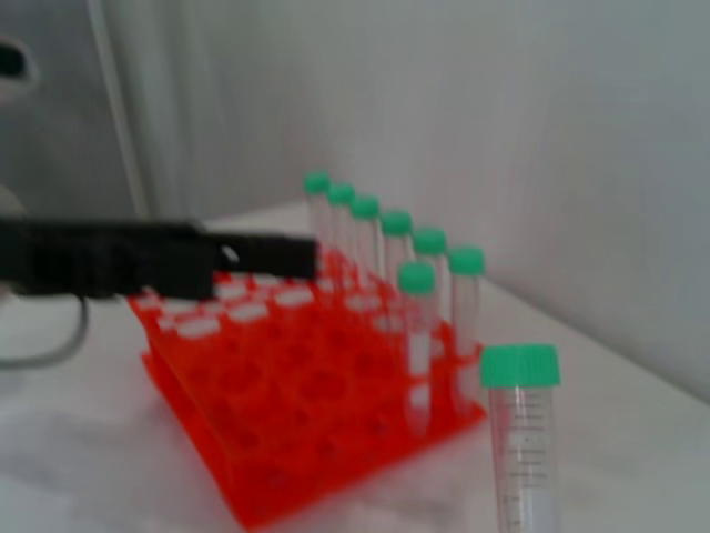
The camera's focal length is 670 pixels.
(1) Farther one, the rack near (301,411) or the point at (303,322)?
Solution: The farther one is the point at (303,322).
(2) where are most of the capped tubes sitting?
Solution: most of them are standing in the red rack.
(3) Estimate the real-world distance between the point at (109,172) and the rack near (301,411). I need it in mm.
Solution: The distance is about 1256 mm.
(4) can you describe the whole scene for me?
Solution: a red rack sits on a white surface near a pale wall, with several clear tubes with green caps standing along one side of it. another green-capped tube with markings on it is in the foreground at the lower right. a black gripper reaches in from the left, and the background is quite blurry.
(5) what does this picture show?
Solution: a black gripper near a red rack holding clear tubes with green caps, with one more tube up close in front.
